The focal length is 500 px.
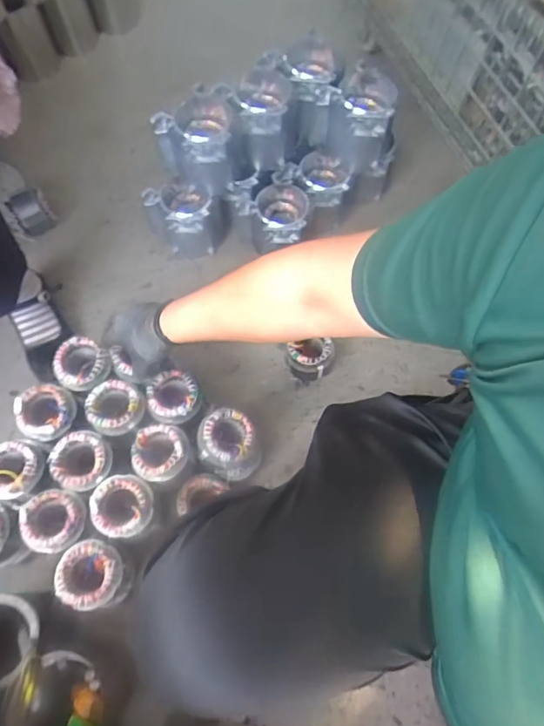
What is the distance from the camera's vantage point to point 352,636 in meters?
0.371

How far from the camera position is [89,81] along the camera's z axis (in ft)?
3.862

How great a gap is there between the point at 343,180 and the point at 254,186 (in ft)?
0.547

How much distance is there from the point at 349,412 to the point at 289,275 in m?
0.152

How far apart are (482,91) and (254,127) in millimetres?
384

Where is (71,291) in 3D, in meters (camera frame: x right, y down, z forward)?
(-0.387, -0.138, 0.966)

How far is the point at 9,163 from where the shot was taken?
3.371ft

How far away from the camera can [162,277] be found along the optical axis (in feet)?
3.219

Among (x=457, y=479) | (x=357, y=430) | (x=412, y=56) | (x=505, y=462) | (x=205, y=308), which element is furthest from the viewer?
(x=412, y=56)

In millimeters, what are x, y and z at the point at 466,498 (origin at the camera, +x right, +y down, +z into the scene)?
(140, 98, 357)

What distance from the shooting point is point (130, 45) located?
1309 millimetres

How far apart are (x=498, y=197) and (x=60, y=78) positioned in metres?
1.185

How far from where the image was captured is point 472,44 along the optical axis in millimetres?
832

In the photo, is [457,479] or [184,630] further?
[457,479]

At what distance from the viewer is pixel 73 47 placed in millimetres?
1140

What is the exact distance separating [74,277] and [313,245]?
65.2 centimetres

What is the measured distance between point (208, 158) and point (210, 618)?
69.8 centimetres

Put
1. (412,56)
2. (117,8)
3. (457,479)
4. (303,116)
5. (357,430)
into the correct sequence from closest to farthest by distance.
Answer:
(457,479)
(357,430)
(303,116)
(412,56)
(117,8)

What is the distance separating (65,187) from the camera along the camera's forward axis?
1020mm

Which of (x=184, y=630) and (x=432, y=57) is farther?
(x=432, y=57)

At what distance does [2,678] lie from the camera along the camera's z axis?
1.953ft

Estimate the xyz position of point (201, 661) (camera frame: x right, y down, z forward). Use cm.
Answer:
(-4.7, 19.7, 32.3)
